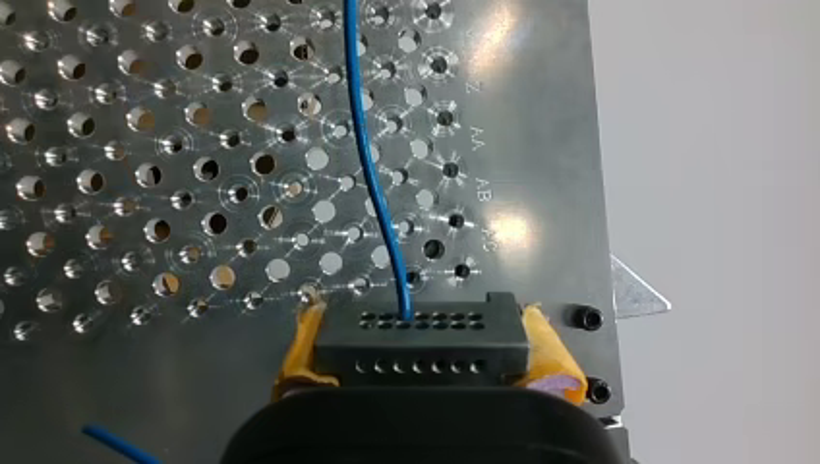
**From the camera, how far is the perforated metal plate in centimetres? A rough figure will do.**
21 cm.

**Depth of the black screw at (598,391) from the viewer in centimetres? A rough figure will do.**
24 cm.

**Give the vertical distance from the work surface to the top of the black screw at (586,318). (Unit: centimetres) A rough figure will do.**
2 cm.

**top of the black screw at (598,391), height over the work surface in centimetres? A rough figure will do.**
2 cm.

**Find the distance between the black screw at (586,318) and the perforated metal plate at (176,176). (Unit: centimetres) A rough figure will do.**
17 cm.

